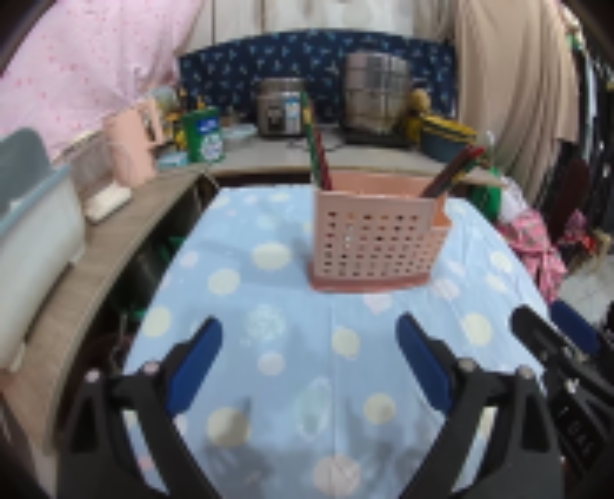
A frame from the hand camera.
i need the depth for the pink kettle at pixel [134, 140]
Approx. 0.480 metres.
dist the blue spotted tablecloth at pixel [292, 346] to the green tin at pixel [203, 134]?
Approx. 0.662 metres.
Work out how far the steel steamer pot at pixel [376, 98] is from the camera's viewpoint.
Approx. 0.675 metres.
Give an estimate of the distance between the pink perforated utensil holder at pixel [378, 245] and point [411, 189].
Approx. 0.098 metres.
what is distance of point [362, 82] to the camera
Approx. 0.658 metres.
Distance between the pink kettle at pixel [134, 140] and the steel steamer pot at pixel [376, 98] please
Approx. 0.783 metres.
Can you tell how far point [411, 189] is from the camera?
Approx. 0.291 metres.
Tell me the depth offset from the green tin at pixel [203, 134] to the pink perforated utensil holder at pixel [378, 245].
Approx. -0.347 metres.
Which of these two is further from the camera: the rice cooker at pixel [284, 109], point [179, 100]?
Point [179, 100].
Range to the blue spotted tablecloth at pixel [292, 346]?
Approx. 0.256 metres.
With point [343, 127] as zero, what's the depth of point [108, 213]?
Approx. -0.431 metres.
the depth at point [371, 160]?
Approx. 0.676 metres.
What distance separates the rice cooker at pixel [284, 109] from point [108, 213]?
Approx. 0.700 metres.
